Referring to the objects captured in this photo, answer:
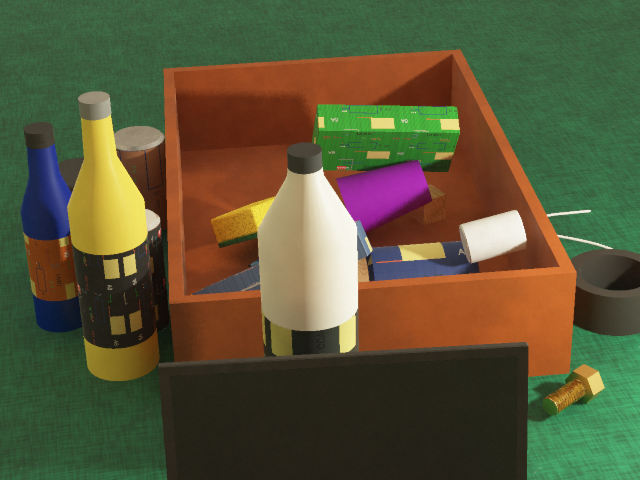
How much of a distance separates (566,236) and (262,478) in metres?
0.653

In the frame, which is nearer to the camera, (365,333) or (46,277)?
(365,333)

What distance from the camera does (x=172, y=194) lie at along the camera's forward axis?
5.148 feet

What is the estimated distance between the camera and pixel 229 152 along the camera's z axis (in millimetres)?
1930

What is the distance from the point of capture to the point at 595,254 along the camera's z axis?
61.91 inches

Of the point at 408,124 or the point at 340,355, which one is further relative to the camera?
the point at 408,124

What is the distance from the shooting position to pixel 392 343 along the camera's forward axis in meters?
1.417

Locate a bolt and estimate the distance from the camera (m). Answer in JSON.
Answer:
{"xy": [575, 390], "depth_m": 1.394}

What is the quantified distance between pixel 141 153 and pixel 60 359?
29.3 centimetres

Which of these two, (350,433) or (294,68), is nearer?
(350,433)

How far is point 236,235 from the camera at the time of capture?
163.9cm

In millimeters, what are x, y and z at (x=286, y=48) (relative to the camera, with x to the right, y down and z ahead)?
(-53, -305, 2266)

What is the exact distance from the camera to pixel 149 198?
5.603 ft

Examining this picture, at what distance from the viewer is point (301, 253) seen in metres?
1.217

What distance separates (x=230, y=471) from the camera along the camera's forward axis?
1180mm

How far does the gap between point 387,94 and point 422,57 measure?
0.069 m

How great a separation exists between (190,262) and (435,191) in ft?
1.030

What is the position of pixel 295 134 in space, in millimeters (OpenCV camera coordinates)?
(-33, -144, 1941)
